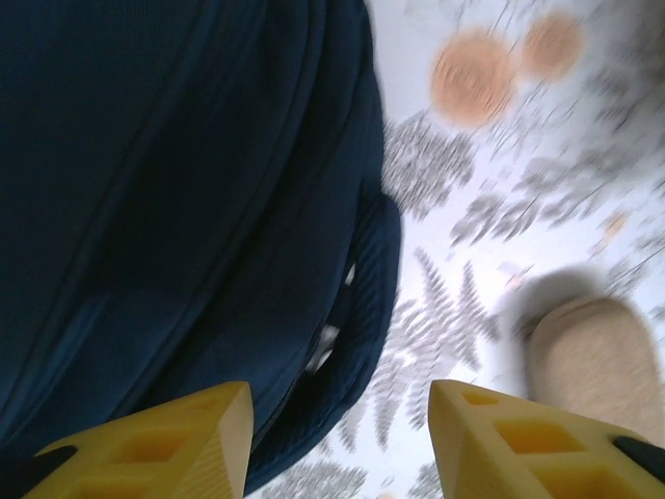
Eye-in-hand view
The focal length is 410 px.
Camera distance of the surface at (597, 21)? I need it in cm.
About 19.1 cm

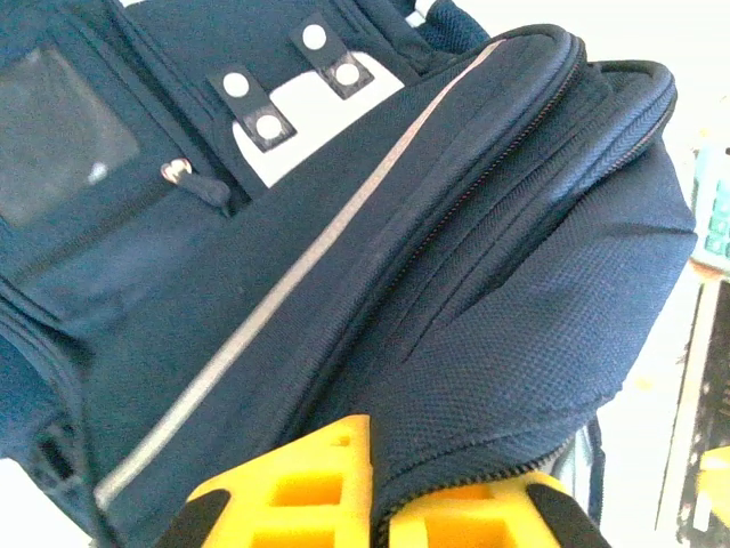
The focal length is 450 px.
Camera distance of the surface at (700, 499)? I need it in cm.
About 33.1 cm

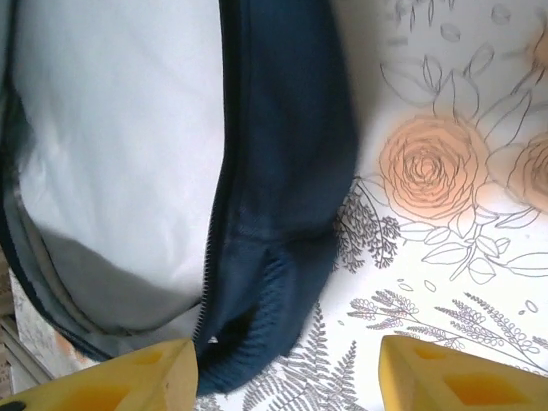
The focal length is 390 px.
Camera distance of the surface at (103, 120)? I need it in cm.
About 25.0 cm

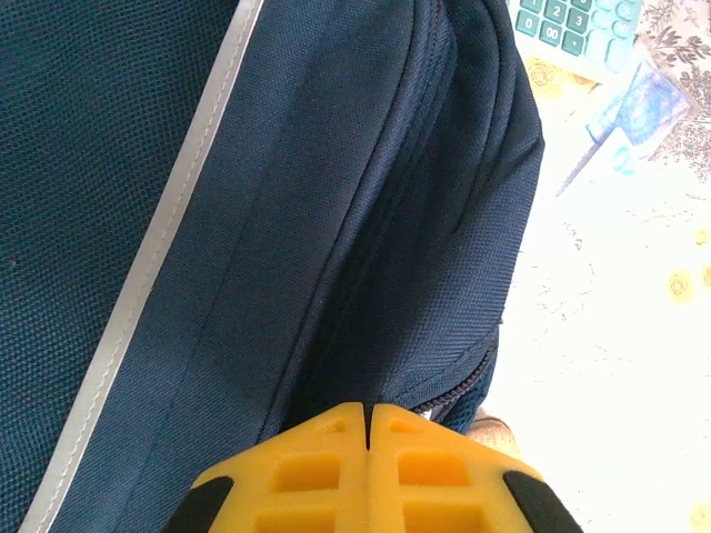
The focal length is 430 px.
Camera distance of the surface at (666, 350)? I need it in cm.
About 36.9 cm

